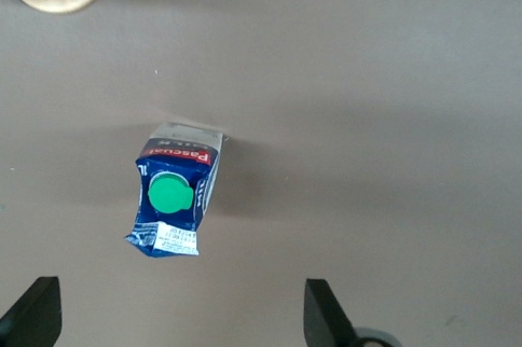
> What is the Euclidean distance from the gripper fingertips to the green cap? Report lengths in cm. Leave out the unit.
17.3
